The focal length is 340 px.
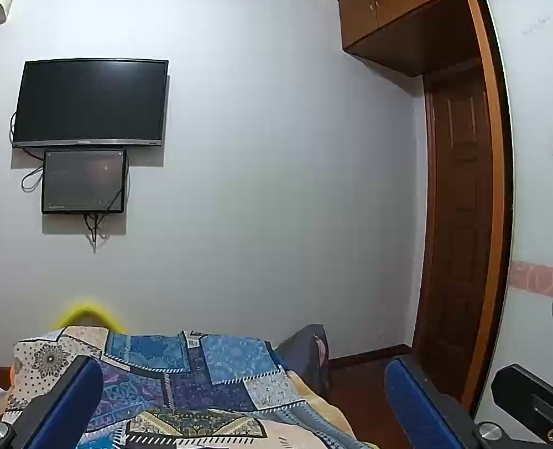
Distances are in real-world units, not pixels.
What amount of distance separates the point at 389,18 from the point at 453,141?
0.88 meters

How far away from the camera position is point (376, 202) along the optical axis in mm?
2089

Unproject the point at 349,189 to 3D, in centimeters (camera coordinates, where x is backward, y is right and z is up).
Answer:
(-199.2, 43.6, 21.3)

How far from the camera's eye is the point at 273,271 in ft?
5.90

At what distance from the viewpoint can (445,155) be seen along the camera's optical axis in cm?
202.9

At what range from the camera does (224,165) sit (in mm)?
1667

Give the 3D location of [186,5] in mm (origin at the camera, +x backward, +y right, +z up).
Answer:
(-1541, -454, 1222)

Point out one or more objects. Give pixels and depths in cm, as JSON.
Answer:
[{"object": "wooden floor", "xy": [376, 404], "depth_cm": 162.5}]

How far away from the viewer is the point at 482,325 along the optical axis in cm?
108.5

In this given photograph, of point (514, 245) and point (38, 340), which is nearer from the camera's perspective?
point (38, 340)

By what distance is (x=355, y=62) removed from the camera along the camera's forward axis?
6.582ft

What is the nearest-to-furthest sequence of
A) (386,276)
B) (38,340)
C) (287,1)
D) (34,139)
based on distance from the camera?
(38,340) < (34,139) < (287,1) < (386,276)

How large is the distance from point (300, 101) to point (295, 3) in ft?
2.31

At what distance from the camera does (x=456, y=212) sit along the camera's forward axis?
1.94 meters

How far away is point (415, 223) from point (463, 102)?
0.91 metres

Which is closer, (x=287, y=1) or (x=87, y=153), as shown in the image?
(x=87, y=153)

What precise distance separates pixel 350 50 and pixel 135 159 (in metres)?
1.48

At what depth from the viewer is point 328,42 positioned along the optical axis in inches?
75.52
